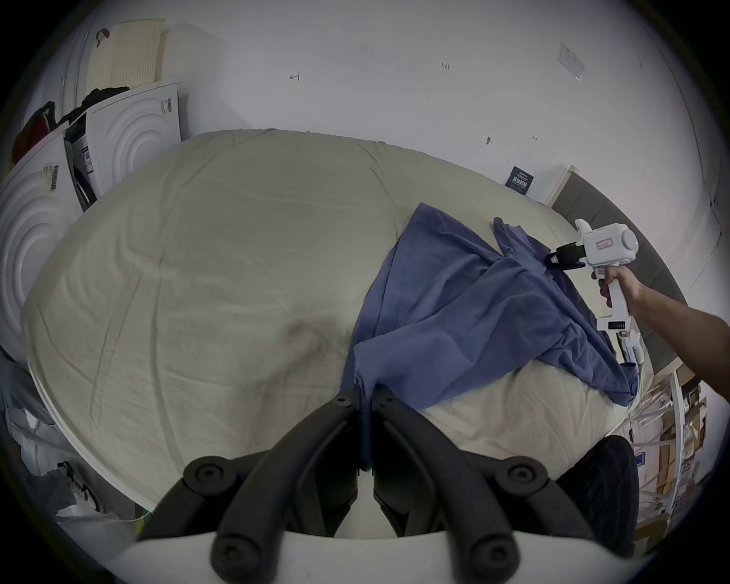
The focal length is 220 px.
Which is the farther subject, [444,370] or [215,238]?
[215,238]

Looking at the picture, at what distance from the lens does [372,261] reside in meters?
0.28

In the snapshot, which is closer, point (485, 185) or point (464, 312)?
point (464, 312)

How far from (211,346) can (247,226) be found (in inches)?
7.20

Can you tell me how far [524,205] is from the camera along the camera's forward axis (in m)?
0.72

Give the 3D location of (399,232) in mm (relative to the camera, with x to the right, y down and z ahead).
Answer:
(53, -96, 331)

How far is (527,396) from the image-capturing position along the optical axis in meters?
0.19

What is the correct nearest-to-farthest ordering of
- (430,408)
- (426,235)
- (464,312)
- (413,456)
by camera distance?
(413,456) < (430,408) < (464,312) < (426,235)

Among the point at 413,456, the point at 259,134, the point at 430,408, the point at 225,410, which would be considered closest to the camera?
the point at 413,456

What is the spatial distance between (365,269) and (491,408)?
0.706 feet

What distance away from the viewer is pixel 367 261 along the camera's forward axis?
0.897 ft

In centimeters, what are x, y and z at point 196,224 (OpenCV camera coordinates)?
(-26.0, -10.6, 25.6)

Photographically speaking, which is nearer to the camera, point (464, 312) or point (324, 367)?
point (324, 367)

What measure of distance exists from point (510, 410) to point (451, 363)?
0.11m

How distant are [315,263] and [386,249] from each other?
102 millimetres

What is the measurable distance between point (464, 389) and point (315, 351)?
147mm

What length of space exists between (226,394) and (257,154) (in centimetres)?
59.7

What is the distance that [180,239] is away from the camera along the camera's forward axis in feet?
0.76

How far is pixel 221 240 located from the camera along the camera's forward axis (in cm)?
24.6

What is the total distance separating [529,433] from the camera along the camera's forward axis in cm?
16.4

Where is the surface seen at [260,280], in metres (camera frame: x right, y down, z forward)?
(-0.117, -0.014, 0.223)

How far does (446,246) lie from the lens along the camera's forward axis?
0.32 metres

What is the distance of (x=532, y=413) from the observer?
180mm
